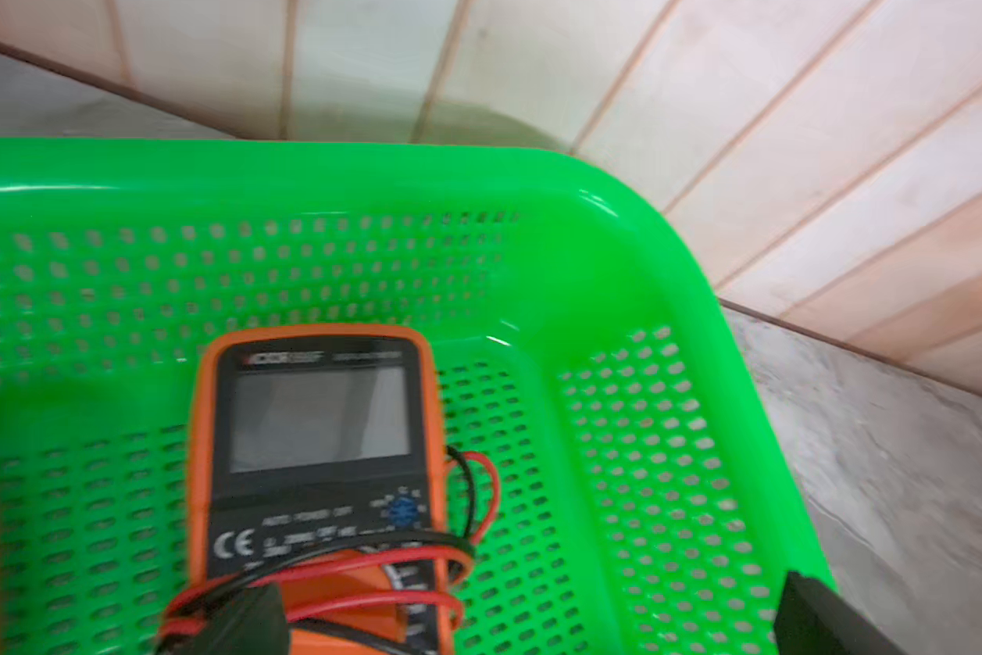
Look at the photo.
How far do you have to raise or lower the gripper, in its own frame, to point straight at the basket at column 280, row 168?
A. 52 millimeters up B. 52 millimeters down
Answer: A
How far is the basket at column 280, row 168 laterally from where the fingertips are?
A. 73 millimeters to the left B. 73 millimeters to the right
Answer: A
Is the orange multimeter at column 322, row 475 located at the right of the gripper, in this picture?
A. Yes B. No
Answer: B
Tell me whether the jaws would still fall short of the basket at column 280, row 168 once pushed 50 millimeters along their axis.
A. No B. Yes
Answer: B
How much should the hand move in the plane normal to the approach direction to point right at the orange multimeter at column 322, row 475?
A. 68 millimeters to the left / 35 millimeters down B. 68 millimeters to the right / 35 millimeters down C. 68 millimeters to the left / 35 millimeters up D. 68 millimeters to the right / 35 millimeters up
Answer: A
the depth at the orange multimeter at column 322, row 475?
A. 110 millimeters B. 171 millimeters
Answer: B
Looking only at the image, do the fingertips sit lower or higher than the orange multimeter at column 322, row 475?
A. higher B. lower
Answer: B
